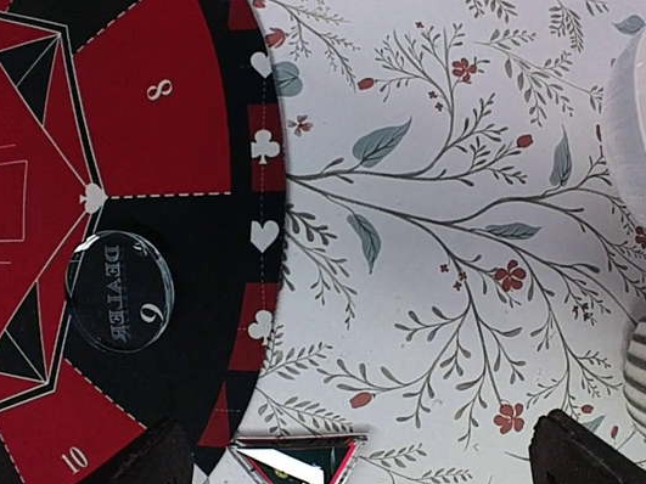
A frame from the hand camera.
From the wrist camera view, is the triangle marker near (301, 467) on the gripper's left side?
yes
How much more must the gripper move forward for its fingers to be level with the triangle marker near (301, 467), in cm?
~5.2 cm
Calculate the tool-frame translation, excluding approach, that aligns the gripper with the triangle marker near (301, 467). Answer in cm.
2.8 cm left and 9.6 cm down
